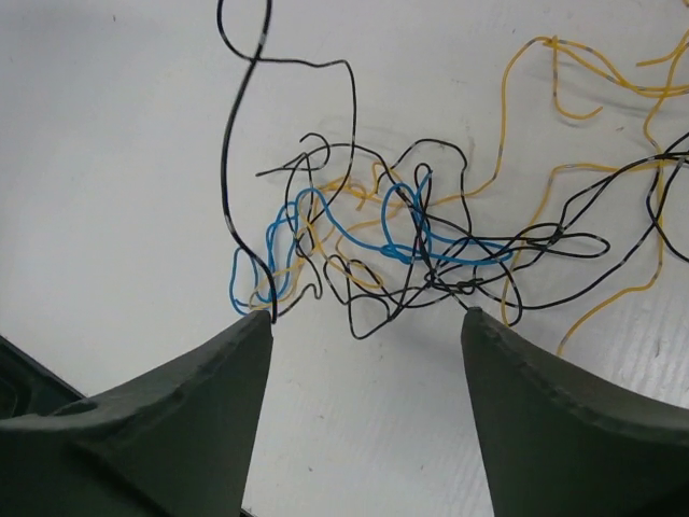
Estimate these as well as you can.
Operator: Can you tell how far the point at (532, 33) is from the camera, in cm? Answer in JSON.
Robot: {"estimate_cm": 23.4}
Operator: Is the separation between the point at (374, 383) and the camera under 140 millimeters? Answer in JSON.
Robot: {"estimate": false}
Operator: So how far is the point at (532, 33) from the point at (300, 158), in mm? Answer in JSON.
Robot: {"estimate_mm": 144}
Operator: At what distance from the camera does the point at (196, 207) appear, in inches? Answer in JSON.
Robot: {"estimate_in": 12.2}
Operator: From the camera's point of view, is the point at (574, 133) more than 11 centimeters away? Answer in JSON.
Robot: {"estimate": true}
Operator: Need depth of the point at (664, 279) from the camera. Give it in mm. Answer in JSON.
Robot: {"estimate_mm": 196}
